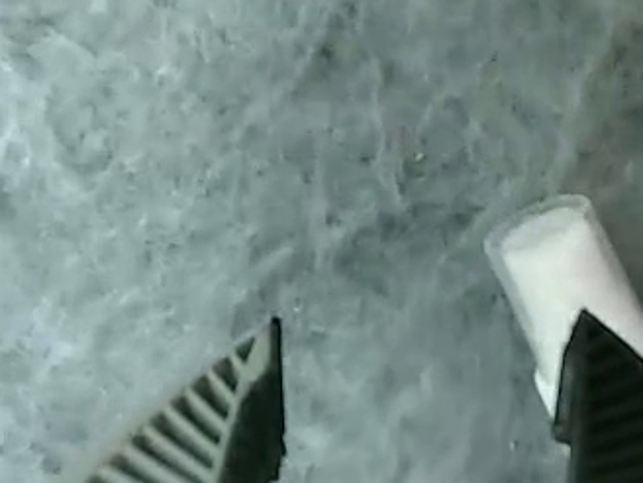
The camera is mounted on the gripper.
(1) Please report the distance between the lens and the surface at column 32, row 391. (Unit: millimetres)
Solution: 147
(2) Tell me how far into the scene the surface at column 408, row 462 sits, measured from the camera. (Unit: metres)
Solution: 0.146
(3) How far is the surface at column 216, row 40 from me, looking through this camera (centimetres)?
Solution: 13.6
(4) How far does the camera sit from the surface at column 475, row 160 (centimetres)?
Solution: 13.7
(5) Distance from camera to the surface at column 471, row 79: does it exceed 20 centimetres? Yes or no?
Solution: No
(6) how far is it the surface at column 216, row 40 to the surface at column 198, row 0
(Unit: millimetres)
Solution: 6
